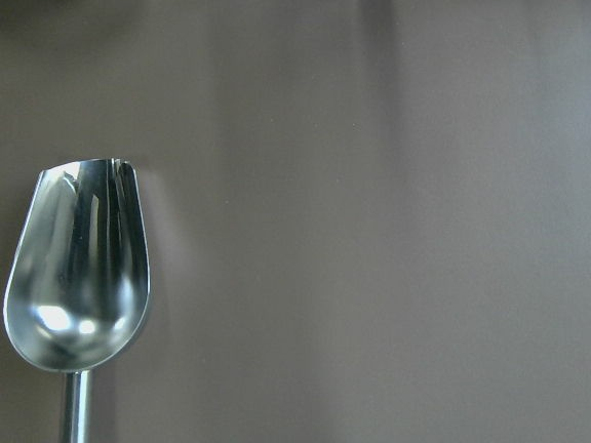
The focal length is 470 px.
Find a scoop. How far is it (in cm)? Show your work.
Pixel: (78, 288)
Opposite edges: (10, 279), (145, 315)
Apparent size = sqrt((145 - 10)^2 + (315 - 279)^2) = 140 px
True size: about 9.4 cm
Depth = focal length * true size / apparent size = 470 * 9.4 / 140 = 31.6 cm
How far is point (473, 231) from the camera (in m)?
0.341
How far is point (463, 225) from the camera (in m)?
0.342
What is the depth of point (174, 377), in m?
0.344
